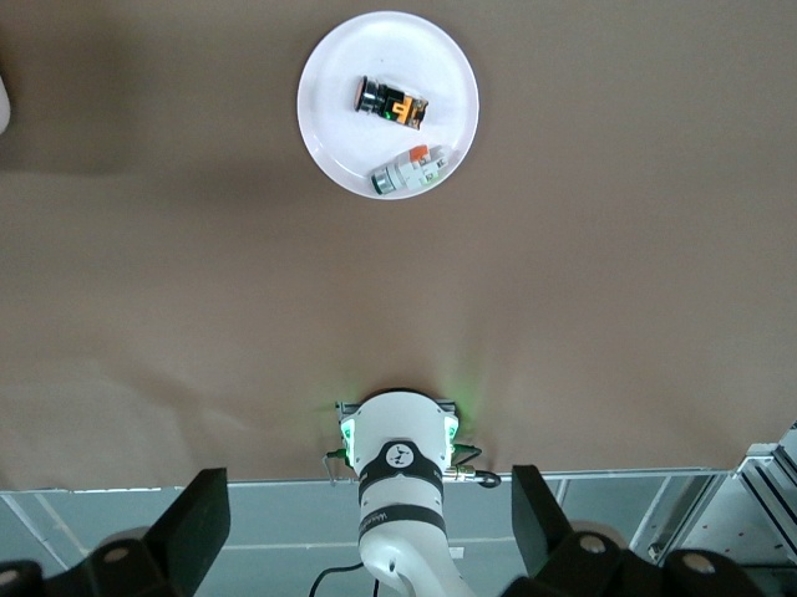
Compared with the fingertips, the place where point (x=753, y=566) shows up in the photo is lower.
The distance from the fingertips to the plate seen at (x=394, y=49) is 42.4cm.
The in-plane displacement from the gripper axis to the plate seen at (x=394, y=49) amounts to 0.7cm to the right and 26.6cm up.
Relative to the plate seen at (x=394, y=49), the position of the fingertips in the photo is lower.
